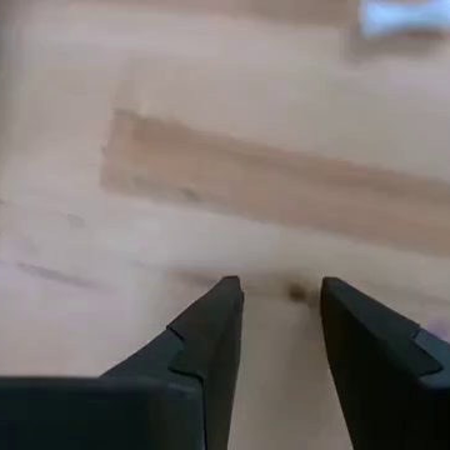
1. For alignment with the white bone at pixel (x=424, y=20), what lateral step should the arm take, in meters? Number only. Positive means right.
0.035
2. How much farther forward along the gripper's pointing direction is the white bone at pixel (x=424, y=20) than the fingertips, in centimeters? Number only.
1.9
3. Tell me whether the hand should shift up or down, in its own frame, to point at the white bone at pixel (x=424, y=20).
up
